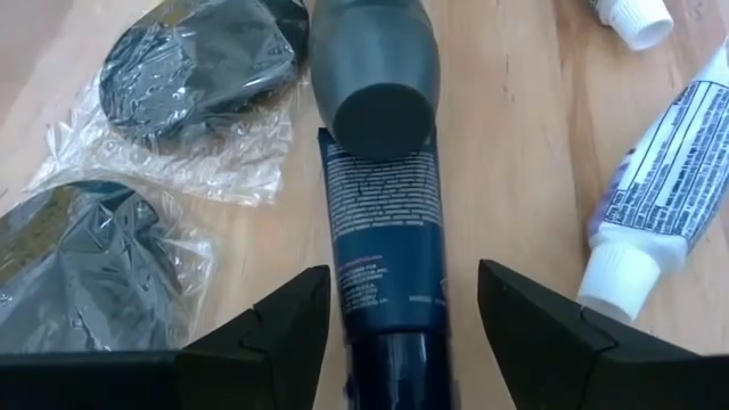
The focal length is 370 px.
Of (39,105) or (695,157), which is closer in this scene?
(695,157)

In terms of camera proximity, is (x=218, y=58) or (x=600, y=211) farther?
(x=218, y=58)

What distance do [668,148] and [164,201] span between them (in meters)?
0.165

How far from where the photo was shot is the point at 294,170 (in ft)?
0.447

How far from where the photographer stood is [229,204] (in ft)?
0.434

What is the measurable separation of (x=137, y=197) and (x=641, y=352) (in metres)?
0.143

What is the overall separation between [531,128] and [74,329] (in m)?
0.168

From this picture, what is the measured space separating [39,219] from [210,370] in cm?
12.8

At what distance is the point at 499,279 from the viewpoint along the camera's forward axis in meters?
0.092

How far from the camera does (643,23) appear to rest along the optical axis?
0.137 m

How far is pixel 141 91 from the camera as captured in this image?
14.7 centimetres

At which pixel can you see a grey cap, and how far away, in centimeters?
(376,68), 9.9 centimeters

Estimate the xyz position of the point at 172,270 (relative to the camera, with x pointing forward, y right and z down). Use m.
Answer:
(0.123, -0.065, 0.020)

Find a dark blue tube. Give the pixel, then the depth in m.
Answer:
(382, 228), 0.104 m

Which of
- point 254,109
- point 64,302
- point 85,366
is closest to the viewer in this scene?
point 85,366

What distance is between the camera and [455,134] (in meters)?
0.139

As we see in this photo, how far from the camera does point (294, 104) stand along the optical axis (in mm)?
148

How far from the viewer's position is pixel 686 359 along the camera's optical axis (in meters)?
0.044

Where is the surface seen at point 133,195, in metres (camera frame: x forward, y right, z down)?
(0.127, -0.081, -0.005)
